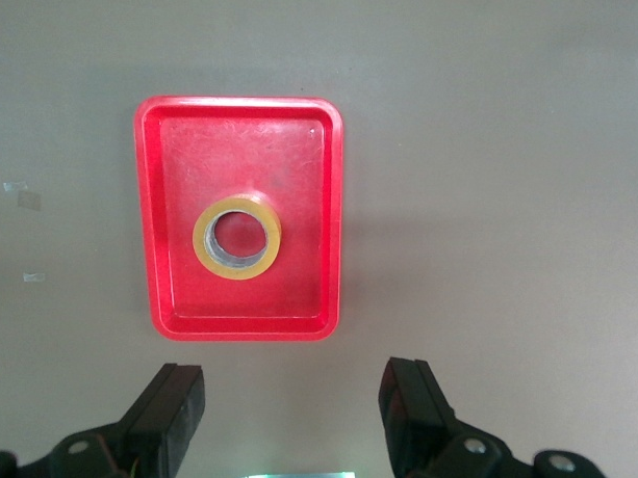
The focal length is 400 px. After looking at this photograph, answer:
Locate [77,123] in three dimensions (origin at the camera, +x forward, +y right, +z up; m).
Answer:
(0.532, -0.320, 0.154)

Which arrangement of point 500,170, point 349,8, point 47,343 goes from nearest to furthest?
1. point 349,8
2. point 500,170
3. point 47,343

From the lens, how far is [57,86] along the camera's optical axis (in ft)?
1.711

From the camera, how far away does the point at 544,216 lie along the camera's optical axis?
57.5cm

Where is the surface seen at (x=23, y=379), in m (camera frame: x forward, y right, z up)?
(0.613, -0.454, -0.217)

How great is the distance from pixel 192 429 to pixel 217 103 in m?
0.424

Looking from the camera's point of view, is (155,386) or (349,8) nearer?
(155,386)

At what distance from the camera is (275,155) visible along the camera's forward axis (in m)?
0.546

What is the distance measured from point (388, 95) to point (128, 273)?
0.442m

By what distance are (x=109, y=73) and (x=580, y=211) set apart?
26.46 inches

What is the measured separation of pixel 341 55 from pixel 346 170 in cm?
14.8

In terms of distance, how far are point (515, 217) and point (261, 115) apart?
383mm

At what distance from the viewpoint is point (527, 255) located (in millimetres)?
587

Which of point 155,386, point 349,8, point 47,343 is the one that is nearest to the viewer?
point 155,386

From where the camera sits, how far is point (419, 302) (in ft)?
1.968

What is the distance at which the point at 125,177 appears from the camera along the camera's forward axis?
550 mm

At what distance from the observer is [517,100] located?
538mm

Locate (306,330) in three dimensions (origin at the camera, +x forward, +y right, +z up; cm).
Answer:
(58.3, -1.8, -13.4)

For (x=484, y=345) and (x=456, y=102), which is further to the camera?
(x=484, y=345)

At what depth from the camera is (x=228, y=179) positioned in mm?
552

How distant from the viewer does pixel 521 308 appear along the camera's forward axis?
606 mm

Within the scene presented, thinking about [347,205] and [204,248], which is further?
[347,205]

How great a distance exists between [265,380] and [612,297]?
547mm
